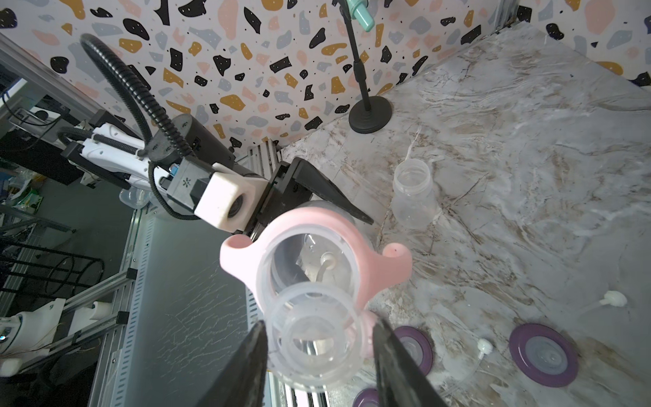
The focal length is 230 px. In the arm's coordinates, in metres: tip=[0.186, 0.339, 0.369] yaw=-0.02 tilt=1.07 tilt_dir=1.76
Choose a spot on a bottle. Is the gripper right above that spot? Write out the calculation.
Bottle: at (414, 207)
Going straight down, the gripper lands at: (394, 353)
Error right in the picture ≈ 0.071 m
Error up in the picture ≈ 0.193 m
Picture right, in the arm's axes = (cos(yaw), sin(yaw)) = (cos(-0.02), sin(-0.02)) = (1.000, -0.020)
Picture up, in the arm's axes = (-sin(yaw), cos(yaw)) = (0.020, 1.000)
Move = error right × picture right + error up × picture up = 0.071 × (1.000, -0.020) + 0.193 × (0.020, 1.000) = (0.075, 0.192) m
Goal = tip + move = (0.186, 0.339) + (0.075, 0.192) = (0.261, 0.531) m
Length of the move = √(0.075² + 0.192²) = 0.206 m
Lined up (within 0.02 m)? 0.206 ≥ 0.02, so no
